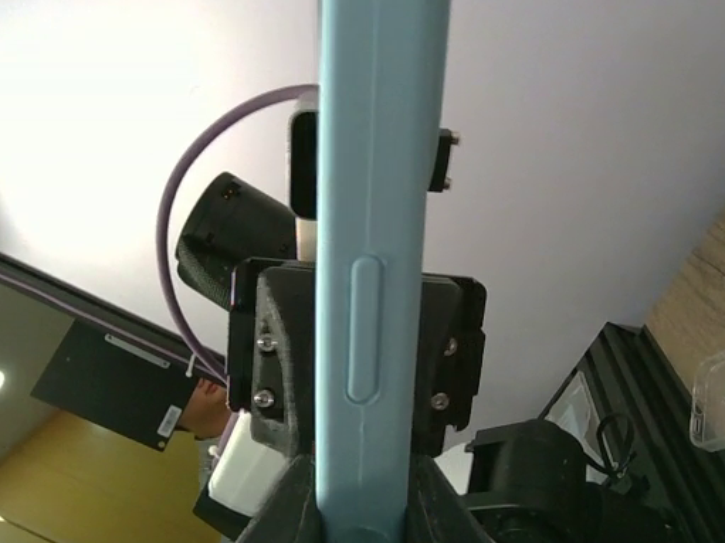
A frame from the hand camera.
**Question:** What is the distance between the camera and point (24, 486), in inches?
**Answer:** Depth: 131.0in.

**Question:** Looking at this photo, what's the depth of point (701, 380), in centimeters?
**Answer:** I'd say 44.0cm.

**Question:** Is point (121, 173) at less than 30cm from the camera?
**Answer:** no

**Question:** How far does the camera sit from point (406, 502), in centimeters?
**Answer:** About 7.4cm from the camera.

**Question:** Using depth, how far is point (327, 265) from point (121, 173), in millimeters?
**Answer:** I get 689mm.

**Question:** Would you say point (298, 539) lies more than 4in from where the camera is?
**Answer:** no

